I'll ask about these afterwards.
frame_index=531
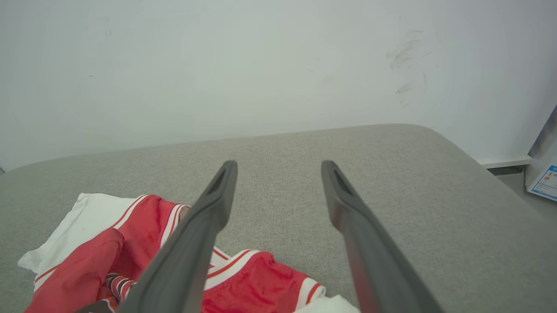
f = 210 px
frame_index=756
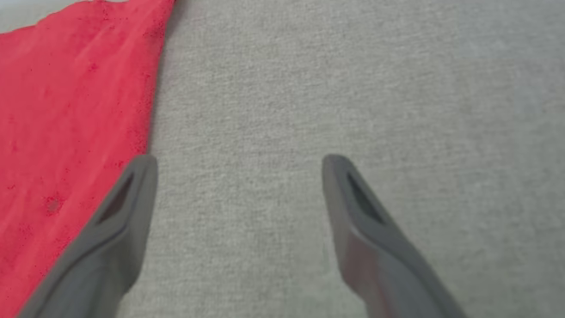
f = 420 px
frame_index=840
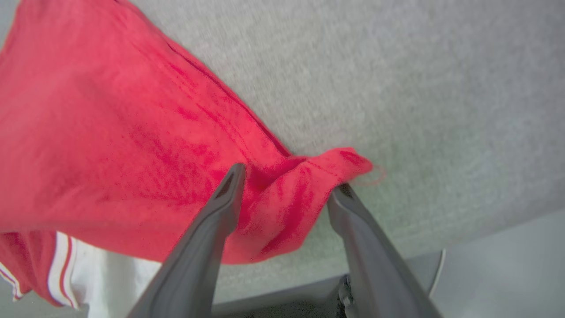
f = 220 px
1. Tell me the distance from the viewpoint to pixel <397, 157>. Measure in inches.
Its depth is about 3.8 inches.
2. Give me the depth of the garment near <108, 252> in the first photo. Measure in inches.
8.2 inches from the camera.
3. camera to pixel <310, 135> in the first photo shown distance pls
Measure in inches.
It's about 18.4 inches away.
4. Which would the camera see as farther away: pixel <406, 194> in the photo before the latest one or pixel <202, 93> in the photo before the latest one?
It would be pixel <202, 93> in the photo before the latest one.
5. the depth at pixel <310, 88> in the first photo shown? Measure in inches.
That's 23.1 inches.
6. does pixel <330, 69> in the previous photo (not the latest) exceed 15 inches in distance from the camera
Nope.
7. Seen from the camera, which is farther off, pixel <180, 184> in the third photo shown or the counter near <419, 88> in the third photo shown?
Pixel <180, 184> in the third photo shown is the more distant one.
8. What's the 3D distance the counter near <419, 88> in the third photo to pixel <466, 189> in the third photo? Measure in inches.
Estimated: 1.9 inches.
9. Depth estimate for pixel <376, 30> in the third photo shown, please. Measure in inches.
Its depth is about 3.8 inches.
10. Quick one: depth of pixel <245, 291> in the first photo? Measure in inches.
Estimated at 7.6 inches.
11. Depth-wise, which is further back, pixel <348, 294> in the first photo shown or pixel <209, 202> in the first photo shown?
I think pixel <348, 294> in the first photo shown.
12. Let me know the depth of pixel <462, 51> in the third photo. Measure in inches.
Somewhere near 3.5 inches.
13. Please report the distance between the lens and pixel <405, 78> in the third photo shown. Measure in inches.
3.7 inches.
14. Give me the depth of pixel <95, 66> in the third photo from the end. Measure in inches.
Estimated at 21.9 inches.
